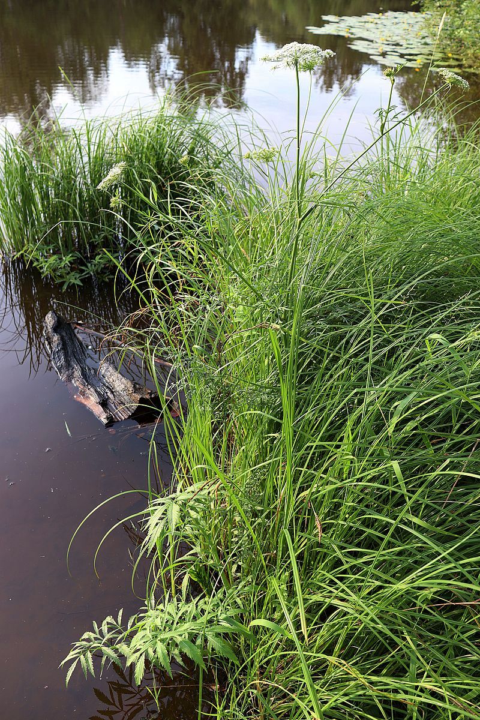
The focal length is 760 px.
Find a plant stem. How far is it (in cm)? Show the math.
Location: (298, 140)
Edge pixels: (296, 62), (298, 216)
Size in pixels = sqrt((298 - 296)^2 + (216 - 62)^2) = 154 px
Actual size: about 29.0 cm
Depth = focal length * actual size / size in pixels = 760 * 29.0 / 154 = 143.1 cm
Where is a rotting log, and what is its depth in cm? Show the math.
Location: (97, 378)
Edge pixels: (44, 330), (147, 421)
Size in pixels = sqrt((147 - 44)^2 + (421 - 330)^2) = 137 px
Actual size: about 42.0 cm
Depth = focal length * actual size / size in pixels = 760 * 42.0 / 137 = 233.0 cm
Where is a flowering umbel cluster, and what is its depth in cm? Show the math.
Location: (299, 57)
Edge pixels: (262, 58), (334, 54)
Size in pixels = sqrt((334 - 262)^2 + (58 - 54)^2) = 72 px
Actual size: about 13.4 cm
Depth = focal length * actual size / size in pixels = 760 * 13.4 / 72 = 141.4 cm
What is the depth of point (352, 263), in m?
1.702
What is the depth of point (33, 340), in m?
2.589
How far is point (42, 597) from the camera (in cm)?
170.0
